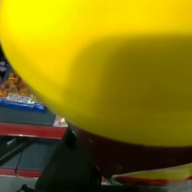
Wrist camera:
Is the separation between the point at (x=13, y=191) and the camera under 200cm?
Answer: yes
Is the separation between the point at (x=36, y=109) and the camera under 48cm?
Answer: no
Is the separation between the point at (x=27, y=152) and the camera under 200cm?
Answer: yes
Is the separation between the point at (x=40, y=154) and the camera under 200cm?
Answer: yes
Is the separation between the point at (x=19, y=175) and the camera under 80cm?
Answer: no
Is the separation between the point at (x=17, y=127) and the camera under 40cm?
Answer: no
